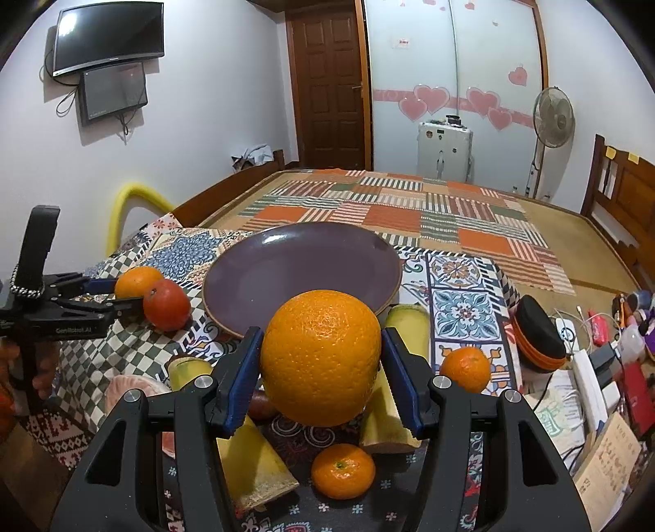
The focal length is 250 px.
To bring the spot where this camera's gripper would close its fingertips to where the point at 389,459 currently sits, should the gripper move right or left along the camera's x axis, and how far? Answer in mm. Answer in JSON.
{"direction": "right", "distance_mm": 41}

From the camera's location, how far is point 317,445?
129mm

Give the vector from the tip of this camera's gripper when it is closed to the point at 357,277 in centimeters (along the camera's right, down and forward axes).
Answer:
(3.5, -3.1, 11.5)

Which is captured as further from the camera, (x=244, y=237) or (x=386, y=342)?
(x=244, y=237)

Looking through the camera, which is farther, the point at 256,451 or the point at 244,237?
the point at 244,237

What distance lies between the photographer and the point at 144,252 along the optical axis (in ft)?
1.245

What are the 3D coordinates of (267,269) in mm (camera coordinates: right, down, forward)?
(-56, -2, 271)

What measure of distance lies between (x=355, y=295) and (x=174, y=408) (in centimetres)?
18.0

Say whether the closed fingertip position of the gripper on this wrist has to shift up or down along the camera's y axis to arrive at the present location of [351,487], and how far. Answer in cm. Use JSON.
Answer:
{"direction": "down", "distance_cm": 6.9}

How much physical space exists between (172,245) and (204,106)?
1617 millimetres

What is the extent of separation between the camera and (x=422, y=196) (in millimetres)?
937

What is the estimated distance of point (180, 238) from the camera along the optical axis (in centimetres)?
38.7

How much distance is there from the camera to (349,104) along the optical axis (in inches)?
86.24

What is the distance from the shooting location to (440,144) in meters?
1.364

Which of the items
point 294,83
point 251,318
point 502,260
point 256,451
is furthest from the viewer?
point 294,83

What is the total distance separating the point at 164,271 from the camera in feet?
1.007

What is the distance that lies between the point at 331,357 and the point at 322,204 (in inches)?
34.17

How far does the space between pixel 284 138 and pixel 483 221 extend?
243.1cm

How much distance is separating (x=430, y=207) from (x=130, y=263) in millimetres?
916

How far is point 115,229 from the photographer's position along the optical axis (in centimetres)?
96.7

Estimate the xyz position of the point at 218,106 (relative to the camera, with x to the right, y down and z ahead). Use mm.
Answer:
(-763, -1249, 1505)

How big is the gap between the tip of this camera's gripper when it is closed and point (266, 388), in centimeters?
4.0

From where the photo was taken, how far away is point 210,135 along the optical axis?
60.02 inches

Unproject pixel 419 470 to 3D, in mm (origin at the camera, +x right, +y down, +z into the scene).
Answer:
(59, 118, 108)

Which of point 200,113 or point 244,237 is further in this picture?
point 200,113

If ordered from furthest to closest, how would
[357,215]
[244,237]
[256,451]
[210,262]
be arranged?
[357,215] > [244,237] > [210,262] > [256,451]

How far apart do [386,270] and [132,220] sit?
4.638ft
